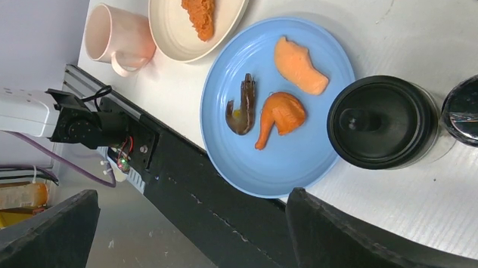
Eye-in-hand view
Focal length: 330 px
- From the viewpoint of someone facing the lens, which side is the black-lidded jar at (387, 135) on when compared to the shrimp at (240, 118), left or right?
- left
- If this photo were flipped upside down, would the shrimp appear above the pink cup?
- yes
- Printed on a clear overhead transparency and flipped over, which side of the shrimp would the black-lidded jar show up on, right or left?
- left
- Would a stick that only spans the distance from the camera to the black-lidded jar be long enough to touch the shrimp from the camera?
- no
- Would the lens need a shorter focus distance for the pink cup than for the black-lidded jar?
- no
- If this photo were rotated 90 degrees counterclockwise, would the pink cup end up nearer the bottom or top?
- bottom
